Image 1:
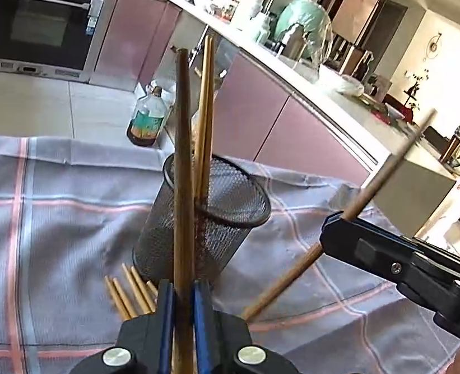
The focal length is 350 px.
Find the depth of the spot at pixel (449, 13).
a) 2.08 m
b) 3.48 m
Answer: b)
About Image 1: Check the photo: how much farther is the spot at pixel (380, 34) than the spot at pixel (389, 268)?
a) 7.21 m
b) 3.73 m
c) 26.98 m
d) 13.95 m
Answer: b)
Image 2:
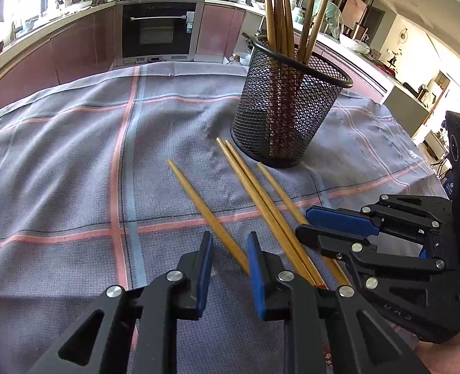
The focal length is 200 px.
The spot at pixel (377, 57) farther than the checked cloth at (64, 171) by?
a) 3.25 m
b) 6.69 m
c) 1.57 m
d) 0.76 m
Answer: c)
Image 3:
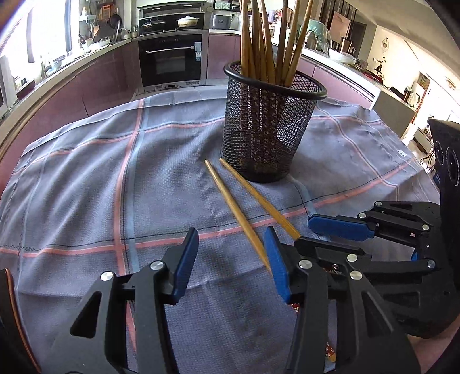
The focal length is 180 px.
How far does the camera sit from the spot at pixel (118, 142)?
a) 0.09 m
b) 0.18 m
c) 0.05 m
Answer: b)
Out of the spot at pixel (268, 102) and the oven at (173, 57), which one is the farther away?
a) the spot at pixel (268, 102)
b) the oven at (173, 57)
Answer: b)
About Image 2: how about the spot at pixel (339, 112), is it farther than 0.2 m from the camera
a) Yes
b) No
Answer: a)
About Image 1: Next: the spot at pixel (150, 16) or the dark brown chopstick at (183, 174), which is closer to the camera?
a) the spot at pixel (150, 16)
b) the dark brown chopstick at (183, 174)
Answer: b)
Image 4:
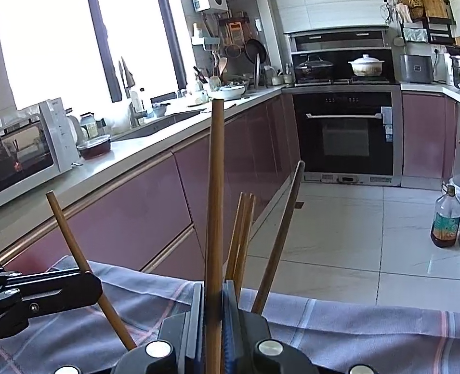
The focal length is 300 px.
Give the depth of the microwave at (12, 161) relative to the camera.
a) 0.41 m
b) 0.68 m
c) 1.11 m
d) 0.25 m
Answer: b)
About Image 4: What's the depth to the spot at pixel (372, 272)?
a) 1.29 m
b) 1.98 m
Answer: a)
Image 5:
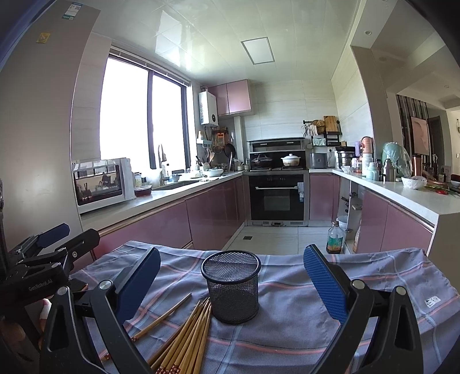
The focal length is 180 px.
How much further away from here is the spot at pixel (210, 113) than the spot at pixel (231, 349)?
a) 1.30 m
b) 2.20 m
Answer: b)
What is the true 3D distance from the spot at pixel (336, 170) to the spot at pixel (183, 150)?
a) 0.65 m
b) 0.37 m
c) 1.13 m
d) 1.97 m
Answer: d)
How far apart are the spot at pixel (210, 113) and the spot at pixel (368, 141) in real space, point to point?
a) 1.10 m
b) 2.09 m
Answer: b)
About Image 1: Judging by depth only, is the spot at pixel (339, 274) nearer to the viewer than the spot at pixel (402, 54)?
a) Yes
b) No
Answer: a)
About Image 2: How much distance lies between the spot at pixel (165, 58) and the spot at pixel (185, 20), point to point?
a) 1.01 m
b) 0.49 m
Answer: b)
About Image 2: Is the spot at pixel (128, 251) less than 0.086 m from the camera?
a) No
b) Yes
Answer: a)
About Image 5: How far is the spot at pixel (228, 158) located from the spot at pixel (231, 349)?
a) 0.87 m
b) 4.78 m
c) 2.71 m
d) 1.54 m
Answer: c)
